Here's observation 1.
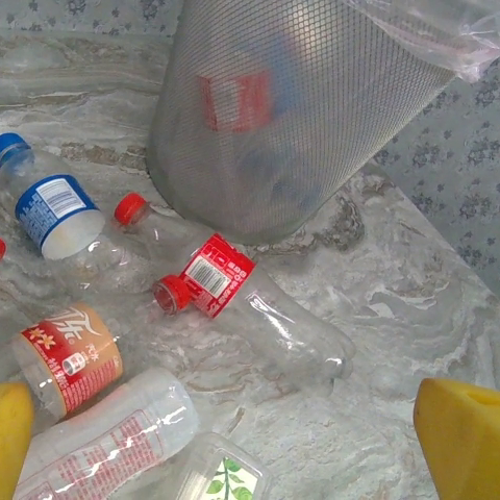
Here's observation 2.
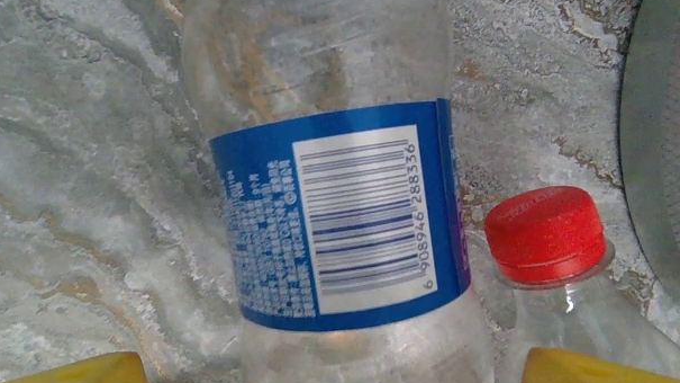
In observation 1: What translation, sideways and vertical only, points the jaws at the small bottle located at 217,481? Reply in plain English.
The offset is 1 mm left and 159 mm down.
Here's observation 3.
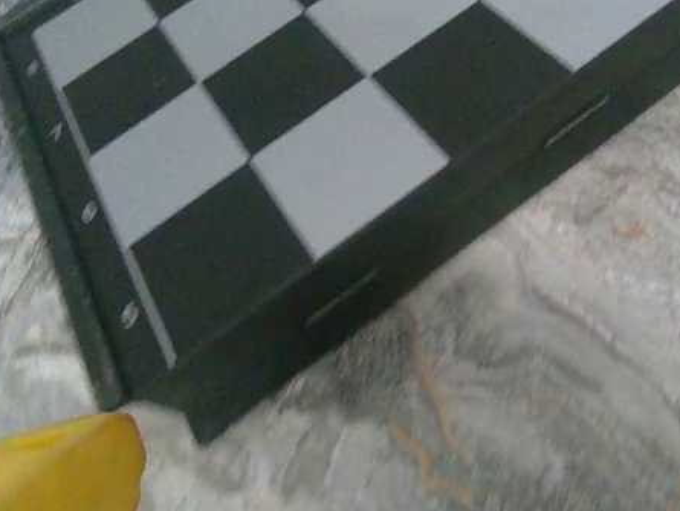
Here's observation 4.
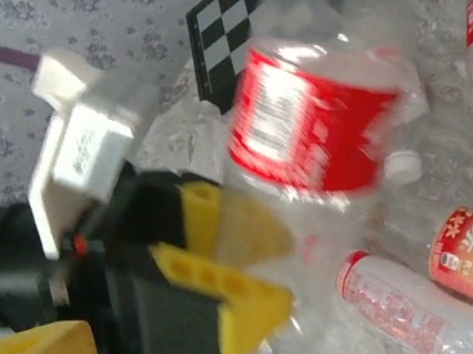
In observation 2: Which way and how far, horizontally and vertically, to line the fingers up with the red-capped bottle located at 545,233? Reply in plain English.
Jog 56 mm right and 16 mm up.
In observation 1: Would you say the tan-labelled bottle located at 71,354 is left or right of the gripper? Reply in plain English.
For the tan-labelled bottle located at 71,354, it's left.
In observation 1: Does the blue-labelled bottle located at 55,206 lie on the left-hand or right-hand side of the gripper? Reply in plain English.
left
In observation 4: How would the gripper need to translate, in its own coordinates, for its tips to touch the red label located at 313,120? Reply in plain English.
The fingertips need to go 6 mm right, 5 mm up and 100 mm forward.
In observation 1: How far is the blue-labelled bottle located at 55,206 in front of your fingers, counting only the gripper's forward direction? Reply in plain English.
224 mm forward.
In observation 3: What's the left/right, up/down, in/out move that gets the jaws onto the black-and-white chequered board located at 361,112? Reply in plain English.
21 mm left, 28 mm up and 89 mm forward, gripper frame.
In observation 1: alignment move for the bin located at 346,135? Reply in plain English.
It needs 97 mm right and 16 mm up.
